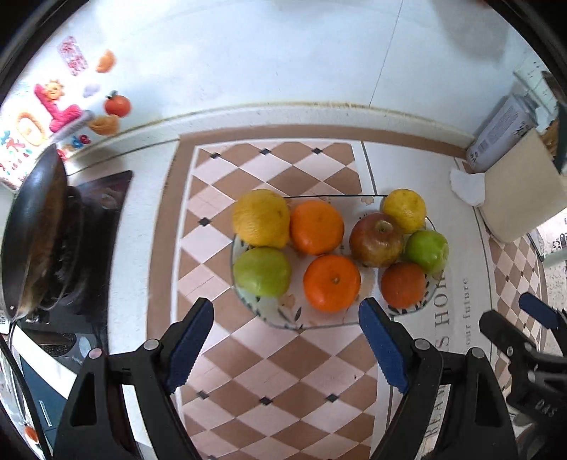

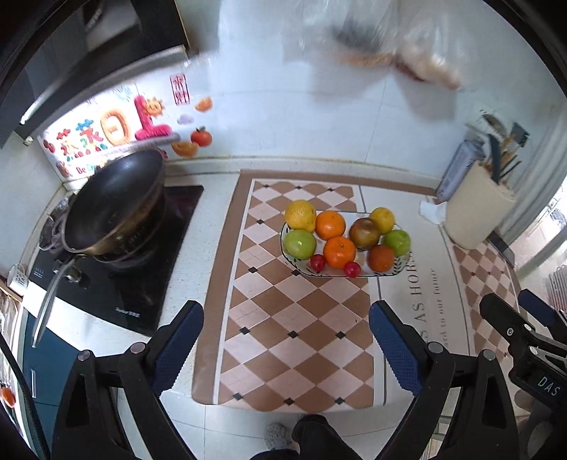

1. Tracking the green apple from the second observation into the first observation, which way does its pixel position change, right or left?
right
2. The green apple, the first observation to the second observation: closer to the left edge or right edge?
left edge
